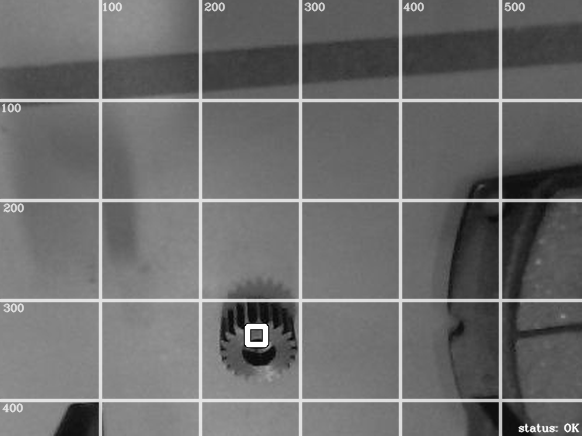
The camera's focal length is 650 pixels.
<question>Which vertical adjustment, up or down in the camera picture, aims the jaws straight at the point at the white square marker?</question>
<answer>up</answer>
